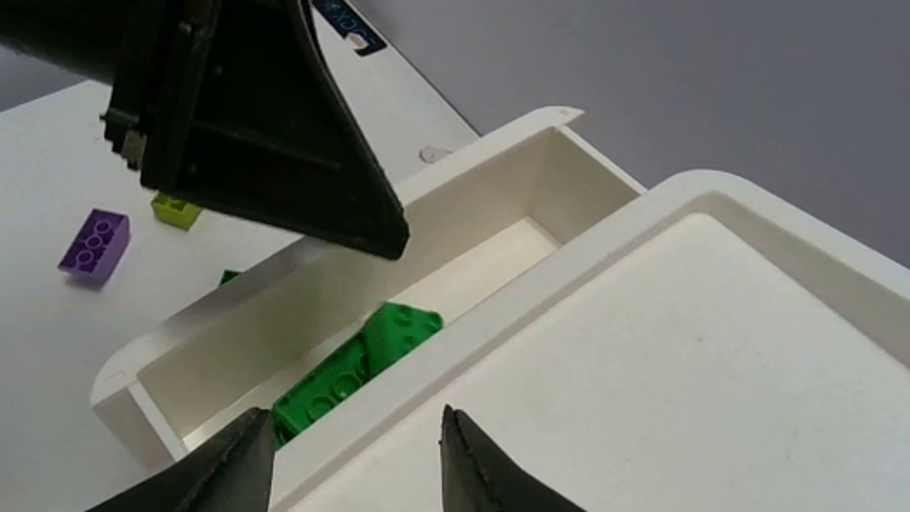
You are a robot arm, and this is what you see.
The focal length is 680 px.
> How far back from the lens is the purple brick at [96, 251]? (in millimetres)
Around 547 mm.
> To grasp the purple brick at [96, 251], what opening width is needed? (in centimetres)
I'd put it at 3.9 cm.
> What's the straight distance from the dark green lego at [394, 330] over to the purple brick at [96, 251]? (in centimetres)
Roughly 34.6 cm in a straight line.
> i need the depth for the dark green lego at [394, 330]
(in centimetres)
About 30.5 cm.
